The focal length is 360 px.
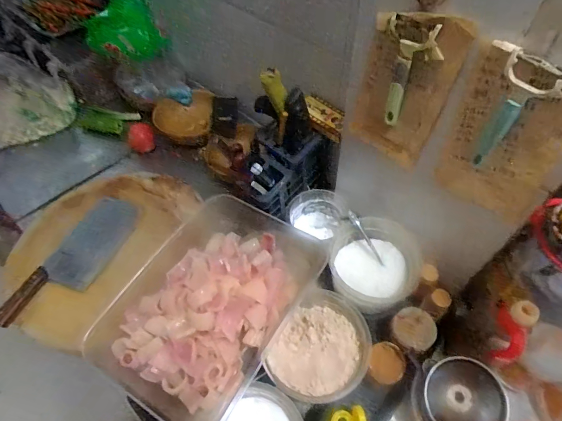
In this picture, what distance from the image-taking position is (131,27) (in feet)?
3.10

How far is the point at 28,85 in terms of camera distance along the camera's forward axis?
3.258 feet

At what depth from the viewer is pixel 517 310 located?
501 mm

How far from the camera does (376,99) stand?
0.55 meters

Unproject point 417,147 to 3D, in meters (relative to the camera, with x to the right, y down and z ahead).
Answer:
(0.217, -0.100, 0.551)

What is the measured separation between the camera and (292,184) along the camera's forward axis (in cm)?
75.9

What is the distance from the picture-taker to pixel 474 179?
0.51m

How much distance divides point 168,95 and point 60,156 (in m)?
0.35

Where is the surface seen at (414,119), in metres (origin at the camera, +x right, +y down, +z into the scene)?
(0.200, -0.137, 0.520)

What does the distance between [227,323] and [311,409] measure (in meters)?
0.22

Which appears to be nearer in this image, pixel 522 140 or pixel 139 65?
pixel 522 140

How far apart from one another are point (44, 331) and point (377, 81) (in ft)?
2.50

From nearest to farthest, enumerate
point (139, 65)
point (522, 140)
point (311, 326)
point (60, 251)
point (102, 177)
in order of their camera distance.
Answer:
point (522, 140), point (311, 326), point (60, 251), point (102, 177), point (139, 65)

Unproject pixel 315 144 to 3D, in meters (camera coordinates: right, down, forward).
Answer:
(0.074, -0.138, 0.734)

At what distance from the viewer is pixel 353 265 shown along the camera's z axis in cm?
74.9

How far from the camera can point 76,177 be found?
42.06 inches

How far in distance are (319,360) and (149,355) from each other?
27.5 cm

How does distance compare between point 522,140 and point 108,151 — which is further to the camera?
point 108,151

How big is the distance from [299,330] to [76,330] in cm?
46.5

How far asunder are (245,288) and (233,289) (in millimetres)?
22

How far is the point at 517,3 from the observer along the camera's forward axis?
34.7 centimetres

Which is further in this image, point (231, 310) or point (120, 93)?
point (120, 93)

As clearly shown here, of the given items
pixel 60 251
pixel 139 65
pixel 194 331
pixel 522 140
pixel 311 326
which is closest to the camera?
pixel 522 140
